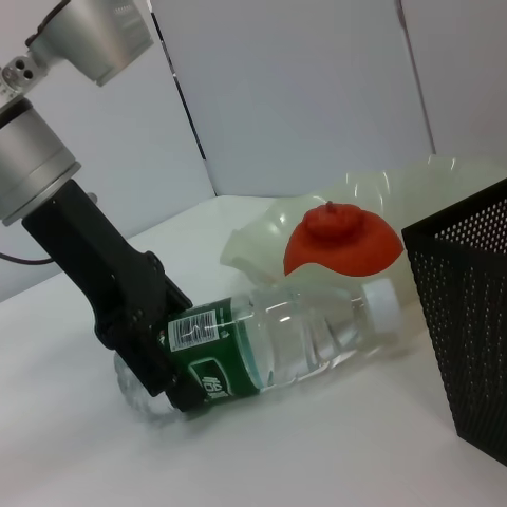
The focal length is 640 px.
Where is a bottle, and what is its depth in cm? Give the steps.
Pixel: (251, 343)
Edge pixels: (175, 365), (397, 302)
Span in pixels = sqrt((397 - 175)^2 + (365 - 302)^2) = 231 px
True span: about 13.4 cm
Distance from the camera = focal length * true span / span in pixels = 640 * 13.4 / 231 = 37.1 cm
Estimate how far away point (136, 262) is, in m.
0.379
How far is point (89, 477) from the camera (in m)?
0.385
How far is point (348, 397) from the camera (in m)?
0.370
